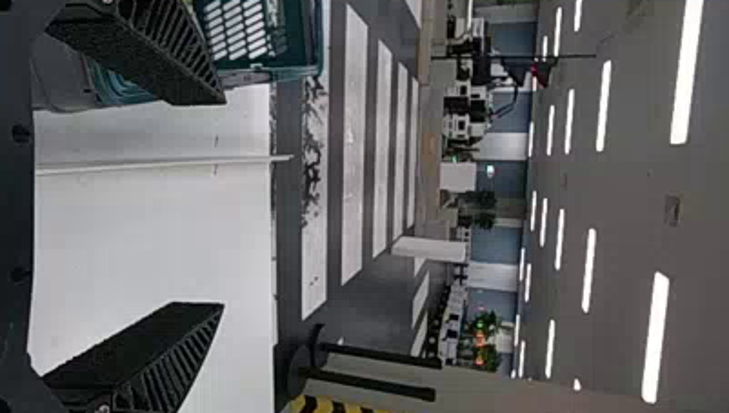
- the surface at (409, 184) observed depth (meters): 5.99
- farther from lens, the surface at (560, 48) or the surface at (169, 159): surface at (560, 48)
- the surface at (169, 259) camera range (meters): 0.46
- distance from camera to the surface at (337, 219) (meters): 3.09
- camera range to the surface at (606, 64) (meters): 5.52
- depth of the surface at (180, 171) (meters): 0.47
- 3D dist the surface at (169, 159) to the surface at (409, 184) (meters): 5.60
